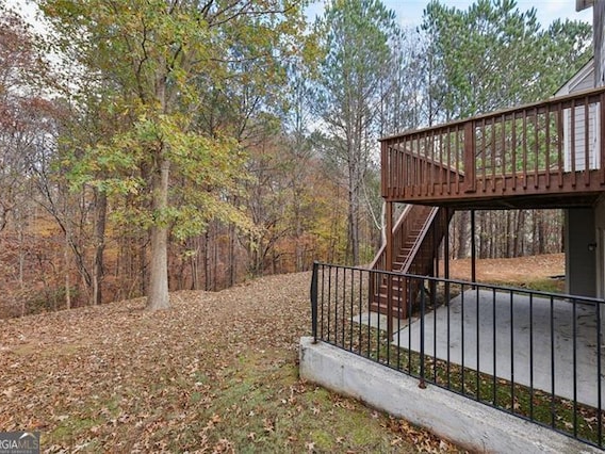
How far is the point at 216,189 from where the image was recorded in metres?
11.4

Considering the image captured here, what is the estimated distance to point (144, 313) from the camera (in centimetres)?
724

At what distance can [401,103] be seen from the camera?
12.8 m

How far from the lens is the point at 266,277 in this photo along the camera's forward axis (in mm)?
13201

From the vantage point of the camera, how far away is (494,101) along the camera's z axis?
11.0 m

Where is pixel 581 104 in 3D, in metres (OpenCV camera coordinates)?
(2.96, -1.29, 3.16)

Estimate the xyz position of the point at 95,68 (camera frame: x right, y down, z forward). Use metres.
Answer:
(-5.02, -3.84, 7.71)

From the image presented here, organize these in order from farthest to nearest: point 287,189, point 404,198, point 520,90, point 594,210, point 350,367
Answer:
point 287,189
point 520,90
point 594,210
point 404,198
point 350,367

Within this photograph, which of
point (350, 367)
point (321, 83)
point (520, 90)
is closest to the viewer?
point (350, 367)

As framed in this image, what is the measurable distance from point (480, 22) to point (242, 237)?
515 inches

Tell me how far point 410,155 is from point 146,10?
512 cm

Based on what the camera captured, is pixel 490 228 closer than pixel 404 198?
No

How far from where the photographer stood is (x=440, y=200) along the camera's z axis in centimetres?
488

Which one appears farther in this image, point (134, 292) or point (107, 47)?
point (134, 292)

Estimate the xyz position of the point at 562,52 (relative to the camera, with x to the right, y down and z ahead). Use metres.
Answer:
(8.81, -5.88, 10.09)

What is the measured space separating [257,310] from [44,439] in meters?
4.36

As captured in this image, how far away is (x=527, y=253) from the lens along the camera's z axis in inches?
669

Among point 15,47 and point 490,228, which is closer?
point 15,47

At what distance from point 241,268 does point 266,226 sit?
339 cm

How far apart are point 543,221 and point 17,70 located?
70.1 feet

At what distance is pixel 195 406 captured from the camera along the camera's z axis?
11.3 ft

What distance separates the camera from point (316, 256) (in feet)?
61.1

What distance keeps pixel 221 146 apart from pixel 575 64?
1241cm
